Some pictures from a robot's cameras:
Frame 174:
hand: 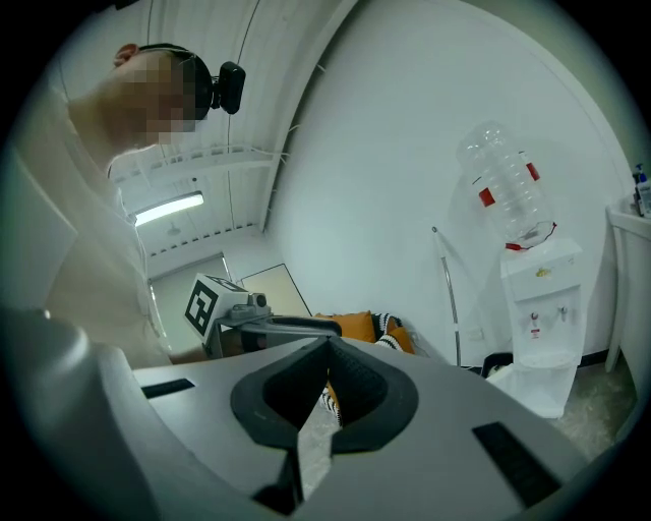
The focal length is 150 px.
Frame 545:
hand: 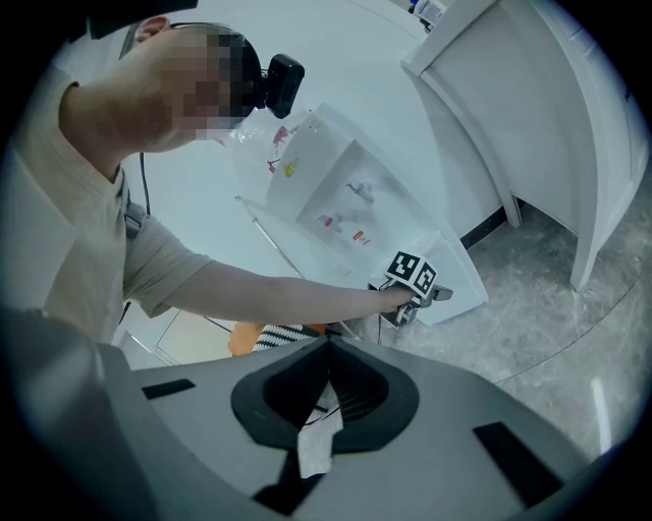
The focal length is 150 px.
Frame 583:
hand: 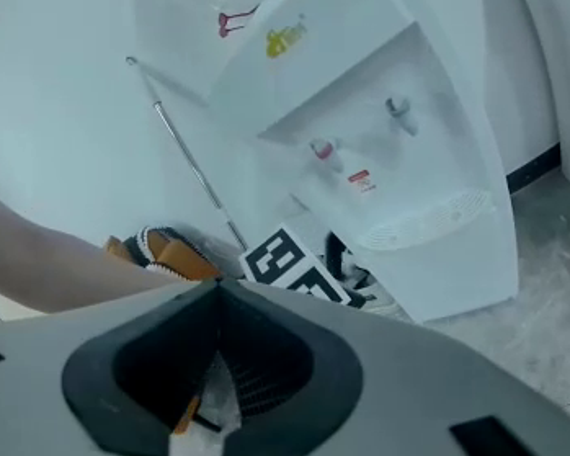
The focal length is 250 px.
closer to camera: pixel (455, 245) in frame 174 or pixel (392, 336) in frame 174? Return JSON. {"estimate": "pixel (455, 245) in frame 174"}
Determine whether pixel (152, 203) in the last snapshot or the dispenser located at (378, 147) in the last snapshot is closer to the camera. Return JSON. {"estimate": "dispenser located at (378, 147) in the last snapshot"}
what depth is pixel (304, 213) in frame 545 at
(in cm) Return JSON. {"estimate_cm": 38.8}
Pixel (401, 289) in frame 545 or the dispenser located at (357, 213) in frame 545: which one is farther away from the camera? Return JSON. {"estimate": "dispenser located at (357, 213) in frame 545"}
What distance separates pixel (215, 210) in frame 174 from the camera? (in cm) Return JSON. {"estimate_cm": 222.0}
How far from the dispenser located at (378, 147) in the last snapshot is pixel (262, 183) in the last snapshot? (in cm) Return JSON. {"estimate_cm": 50.0}
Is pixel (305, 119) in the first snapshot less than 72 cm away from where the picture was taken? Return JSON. {"estimate": false}
